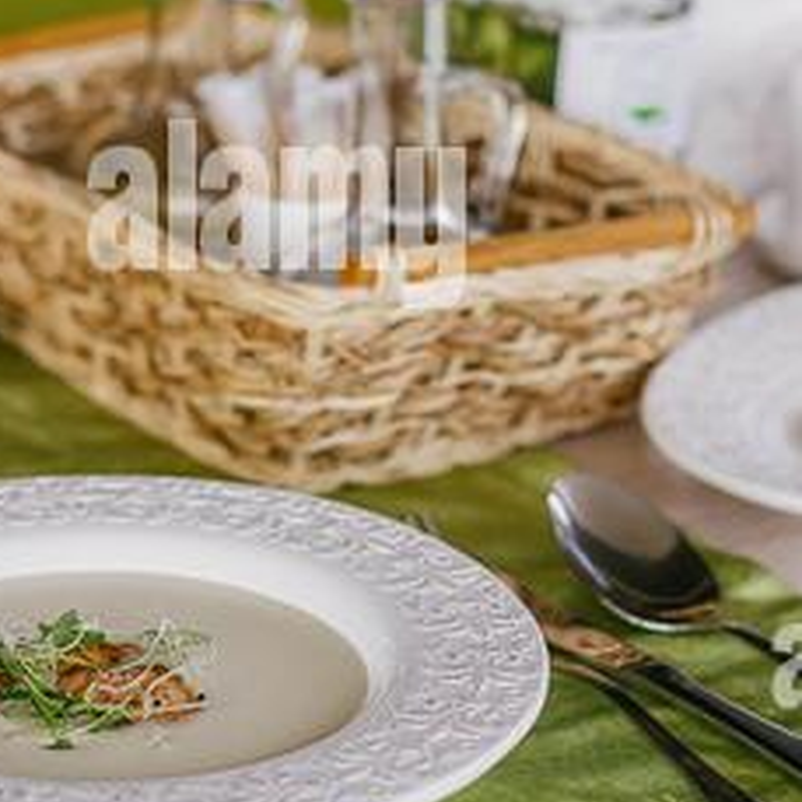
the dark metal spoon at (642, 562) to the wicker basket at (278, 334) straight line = 0.16 m.
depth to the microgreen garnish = 1.44 m.
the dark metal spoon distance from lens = 1.58 m.
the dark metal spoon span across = 0.04 m.
